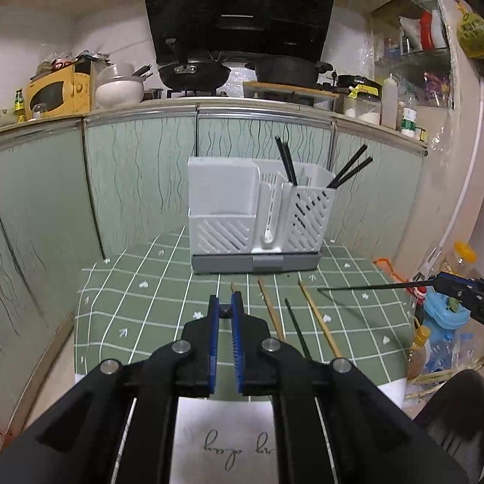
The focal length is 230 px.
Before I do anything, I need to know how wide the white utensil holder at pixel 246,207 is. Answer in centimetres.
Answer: It measures about 16.6 cm.
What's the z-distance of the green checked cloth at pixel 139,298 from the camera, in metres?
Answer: I'd say 0.333 m.
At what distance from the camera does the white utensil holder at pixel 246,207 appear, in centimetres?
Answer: About 34.8 cm from the camera.
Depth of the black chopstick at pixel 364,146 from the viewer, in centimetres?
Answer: It's 26.8 cm away.
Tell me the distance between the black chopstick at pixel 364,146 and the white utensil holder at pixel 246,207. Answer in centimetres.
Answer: Somewhere around 21.0 cm.
